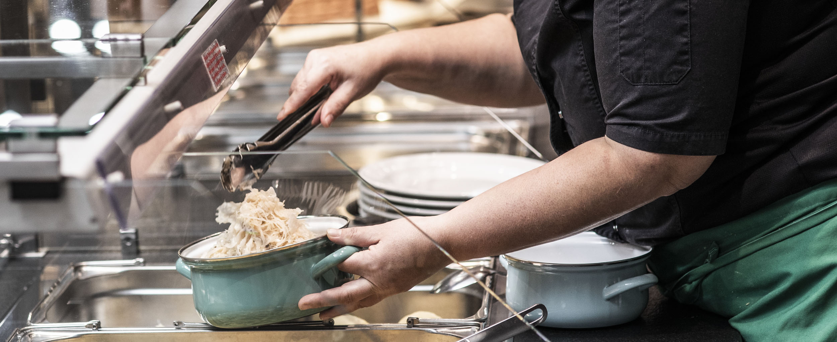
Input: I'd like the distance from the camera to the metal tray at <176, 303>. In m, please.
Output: 0.921 m
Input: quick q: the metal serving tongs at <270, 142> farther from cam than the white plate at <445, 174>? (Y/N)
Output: N
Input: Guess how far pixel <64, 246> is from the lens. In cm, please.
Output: 115.3 cm
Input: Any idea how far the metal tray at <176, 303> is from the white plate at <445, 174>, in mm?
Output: 606 mm
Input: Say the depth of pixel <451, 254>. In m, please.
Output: 0.835 m
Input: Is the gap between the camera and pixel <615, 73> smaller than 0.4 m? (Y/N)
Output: N
